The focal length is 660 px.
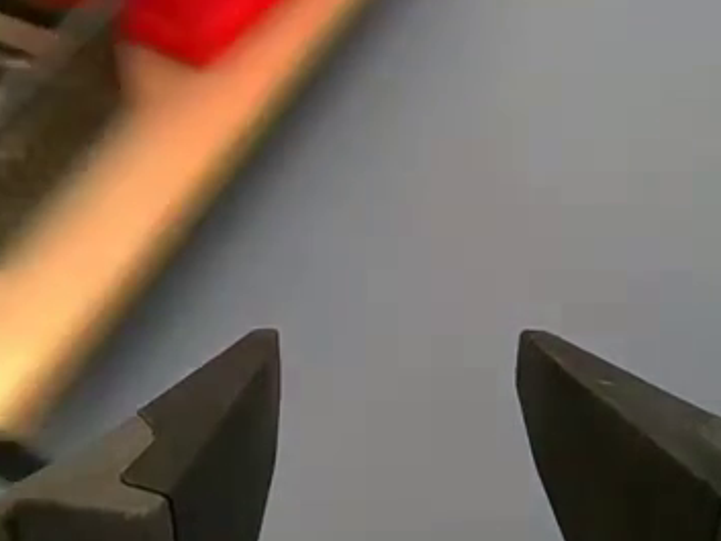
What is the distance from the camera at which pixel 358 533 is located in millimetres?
210

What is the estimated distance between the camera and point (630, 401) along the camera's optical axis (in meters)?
0.08

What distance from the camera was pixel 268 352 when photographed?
3.81 inches

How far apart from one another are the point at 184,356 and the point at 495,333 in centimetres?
11.5

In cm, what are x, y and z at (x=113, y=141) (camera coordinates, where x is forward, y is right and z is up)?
(23.9, -9.1, 4.7)

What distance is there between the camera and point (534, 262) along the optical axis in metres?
0.26

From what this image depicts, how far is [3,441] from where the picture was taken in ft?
0.67

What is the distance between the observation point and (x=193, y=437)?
0.228 feet

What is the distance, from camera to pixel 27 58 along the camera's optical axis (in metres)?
0.26

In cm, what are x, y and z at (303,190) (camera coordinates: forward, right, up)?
(28.3, -2.5, 3.4)

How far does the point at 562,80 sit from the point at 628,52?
0.04 m

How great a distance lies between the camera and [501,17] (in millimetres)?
333

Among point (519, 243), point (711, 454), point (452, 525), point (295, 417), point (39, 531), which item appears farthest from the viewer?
point (519, 243)

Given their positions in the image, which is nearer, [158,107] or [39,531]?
[39,531]

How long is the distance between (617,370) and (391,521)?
0.460ft

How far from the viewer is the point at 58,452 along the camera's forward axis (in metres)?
0.23

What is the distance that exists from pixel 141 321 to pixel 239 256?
46 mm

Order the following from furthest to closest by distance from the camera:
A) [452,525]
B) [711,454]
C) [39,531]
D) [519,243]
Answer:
[519,243], [452,525], [711,454], [39,531]

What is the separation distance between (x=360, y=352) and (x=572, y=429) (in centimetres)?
15.7

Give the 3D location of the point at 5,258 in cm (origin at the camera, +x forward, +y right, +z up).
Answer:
(21.5, -11.8, 0.4)

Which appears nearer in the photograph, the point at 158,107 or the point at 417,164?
the point at 158,107

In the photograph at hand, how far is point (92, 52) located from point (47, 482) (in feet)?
0.59

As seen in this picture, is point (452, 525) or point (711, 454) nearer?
point (711, 454)
